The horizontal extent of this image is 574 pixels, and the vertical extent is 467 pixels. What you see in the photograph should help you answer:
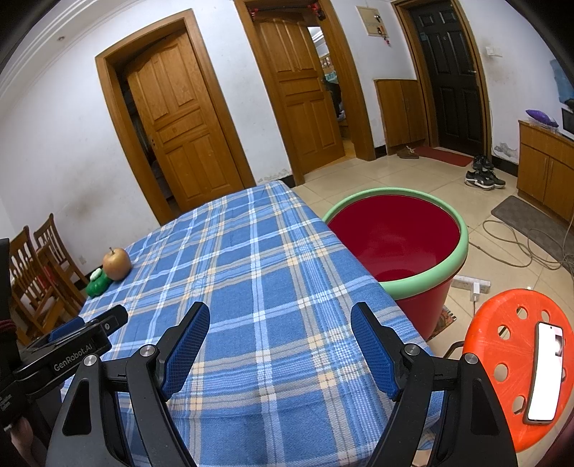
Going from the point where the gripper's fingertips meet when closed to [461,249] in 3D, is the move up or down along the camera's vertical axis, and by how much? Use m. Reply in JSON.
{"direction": "up", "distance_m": 0.032}

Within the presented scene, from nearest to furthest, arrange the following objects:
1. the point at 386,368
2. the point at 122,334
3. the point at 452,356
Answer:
the point at 386,368 → the point at 122,334 → the point at 452,356

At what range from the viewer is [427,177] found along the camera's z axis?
1518 millimetres

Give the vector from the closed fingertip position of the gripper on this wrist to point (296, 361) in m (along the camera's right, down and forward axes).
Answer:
(0.011, 0.059, 0.036)

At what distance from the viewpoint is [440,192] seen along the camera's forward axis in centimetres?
127.8

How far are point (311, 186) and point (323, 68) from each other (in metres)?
1.83

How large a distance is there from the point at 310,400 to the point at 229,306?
14.2cm

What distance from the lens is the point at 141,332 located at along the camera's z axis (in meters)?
0.24

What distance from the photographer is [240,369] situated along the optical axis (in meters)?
0.17

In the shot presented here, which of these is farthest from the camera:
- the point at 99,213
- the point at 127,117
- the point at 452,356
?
the point at 99,213

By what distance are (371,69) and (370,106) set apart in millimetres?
453

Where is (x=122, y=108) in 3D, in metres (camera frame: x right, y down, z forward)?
(-1.429, -1.223, 1.301)

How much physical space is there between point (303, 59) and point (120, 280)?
257.2cm

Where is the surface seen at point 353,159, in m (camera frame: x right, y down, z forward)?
(0.813, -0.985, 2.318)

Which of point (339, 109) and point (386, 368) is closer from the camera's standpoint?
point (386, 368)

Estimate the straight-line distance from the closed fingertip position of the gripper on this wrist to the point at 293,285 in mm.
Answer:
113

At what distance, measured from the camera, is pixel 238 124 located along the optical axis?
1656mm

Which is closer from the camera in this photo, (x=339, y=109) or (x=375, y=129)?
(x=375, y=129)

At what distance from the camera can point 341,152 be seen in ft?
8.16

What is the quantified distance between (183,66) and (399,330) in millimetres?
2385

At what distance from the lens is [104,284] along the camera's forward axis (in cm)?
37.1

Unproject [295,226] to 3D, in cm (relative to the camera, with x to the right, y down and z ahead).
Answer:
(2.0, -2.9, 34.6)

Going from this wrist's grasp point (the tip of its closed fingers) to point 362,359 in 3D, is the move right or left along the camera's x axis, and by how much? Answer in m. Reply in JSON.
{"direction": "right", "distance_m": 0.062}

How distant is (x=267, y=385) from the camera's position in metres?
0.15

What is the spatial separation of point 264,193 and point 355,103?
6.889 ft

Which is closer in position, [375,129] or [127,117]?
[127,117]

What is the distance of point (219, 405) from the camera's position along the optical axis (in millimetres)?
144
